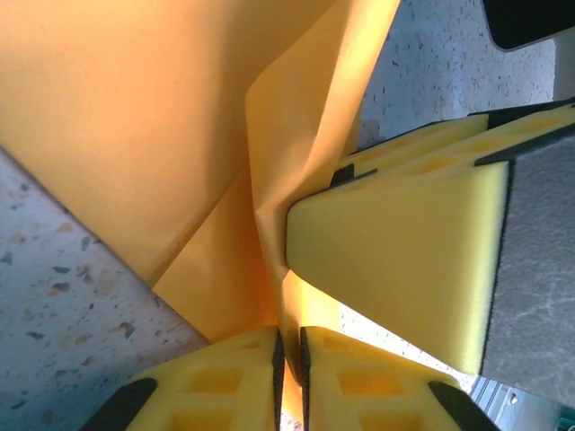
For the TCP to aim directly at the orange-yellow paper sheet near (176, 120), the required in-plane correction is 1.0 in to the left and 2.3 in up.
